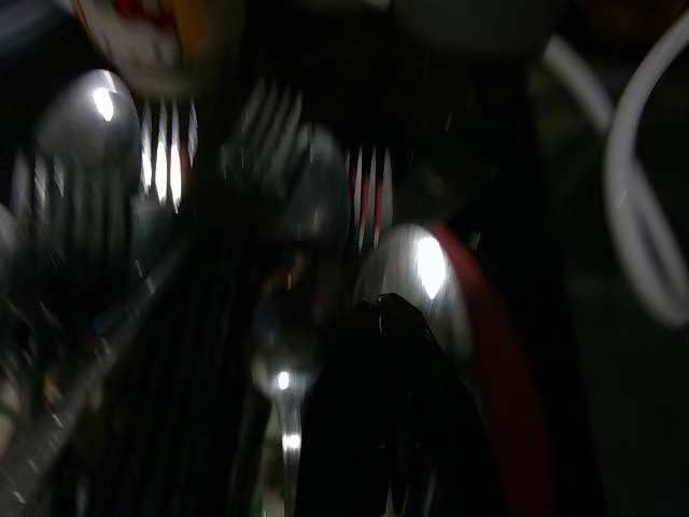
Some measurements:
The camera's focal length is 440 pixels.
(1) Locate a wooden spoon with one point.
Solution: No wooden spoon in view, so I can't say.
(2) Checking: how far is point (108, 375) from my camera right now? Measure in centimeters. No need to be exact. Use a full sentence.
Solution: Along the camera's viewing axis, point (108, 375) is 12 centimeters out.
